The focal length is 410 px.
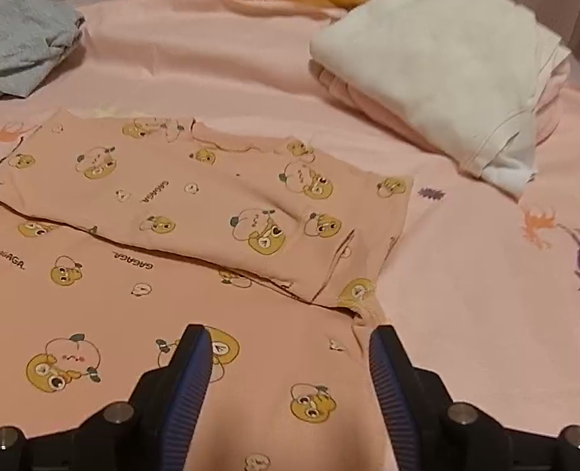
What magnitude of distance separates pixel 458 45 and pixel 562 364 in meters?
0.338

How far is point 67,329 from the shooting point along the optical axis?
21.8 cm

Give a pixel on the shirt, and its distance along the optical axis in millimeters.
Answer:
[135,330], 228 millimeters

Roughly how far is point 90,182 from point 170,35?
0.977 ft

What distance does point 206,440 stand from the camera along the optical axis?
183mm

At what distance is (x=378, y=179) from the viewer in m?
0.369

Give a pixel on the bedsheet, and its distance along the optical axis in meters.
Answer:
(525, 330), 0.254 meters

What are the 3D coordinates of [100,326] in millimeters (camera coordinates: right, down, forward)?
(-116, 56, 225)

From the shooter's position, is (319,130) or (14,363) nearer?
(14,363)

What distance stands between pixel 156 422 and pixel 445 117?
39.6 centimetres

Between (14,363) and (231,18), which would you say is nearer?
(14,363)

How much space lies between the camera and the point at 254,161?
0.374m

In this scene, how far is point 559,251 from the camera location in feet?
1.070

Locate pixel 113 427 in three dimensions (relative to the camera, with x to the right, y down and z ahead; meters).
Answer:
(-0.036, 0.039, 0.070)

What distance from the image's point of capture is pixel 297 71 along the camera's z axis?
48.3 centimetres

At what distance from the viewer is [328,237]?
0.305 metres

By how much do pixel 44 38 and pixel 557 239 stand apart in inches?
27.92

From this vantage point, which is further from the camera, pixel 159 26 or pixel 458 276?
pixel 159 26

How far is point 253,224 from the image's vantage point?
30.9 centimetres
